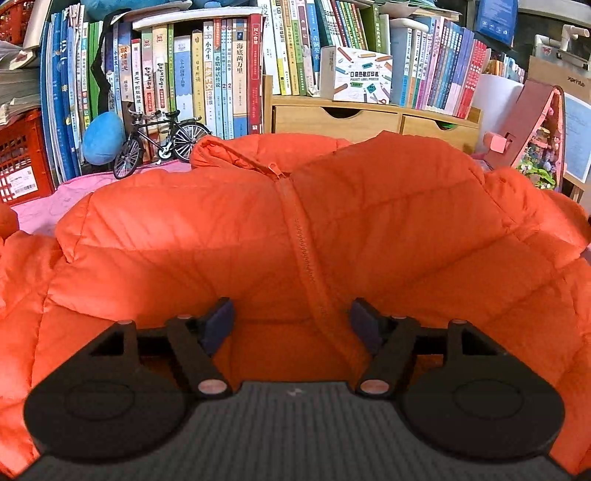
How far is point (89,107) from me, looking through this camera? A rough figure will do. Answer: about 0.29 m
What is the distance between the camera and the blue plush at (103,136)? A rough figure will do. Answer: about 0.29 m
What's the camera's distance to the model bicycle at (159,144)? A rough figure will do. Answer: about 0.37 m
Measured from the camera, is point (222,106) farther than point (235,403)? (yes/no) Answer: yes
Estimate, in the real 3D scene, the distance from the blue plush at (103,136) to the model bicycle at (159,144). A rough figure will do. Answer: about 0.09 m
